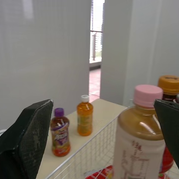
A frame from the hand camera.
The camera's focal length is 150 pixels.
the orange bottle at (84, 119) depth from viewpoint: 53.3 cm
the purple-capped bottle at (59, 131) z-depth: 43.3 cm
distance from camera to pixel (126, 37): 84.2 cm
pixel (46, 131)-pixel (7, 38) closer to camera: pixel (46, 131)
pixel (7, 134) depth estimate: 6.2 cm
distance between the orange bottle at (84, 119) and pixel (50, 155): 16.2 cm
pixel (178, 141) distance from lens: 7.3 cm
